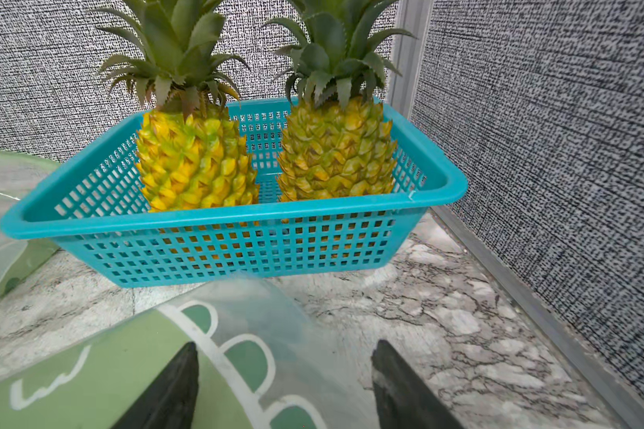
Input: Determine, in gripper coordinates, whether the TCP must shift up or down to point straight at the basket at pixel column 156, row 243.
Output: Down
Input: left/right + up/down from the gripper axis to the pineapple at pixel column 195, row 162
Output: Left 7.6 cm, up 2.4 cm
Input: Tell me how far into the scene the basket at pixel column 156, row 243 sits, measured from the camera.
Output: 21.6 cm
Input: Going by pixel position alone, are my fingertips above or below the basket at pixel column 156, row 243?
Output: Below
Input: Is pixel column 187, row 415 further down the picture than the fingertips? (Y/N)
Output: Y
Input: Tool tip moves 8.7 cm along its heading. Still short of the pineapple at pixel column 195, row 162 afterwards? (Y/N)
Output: Y
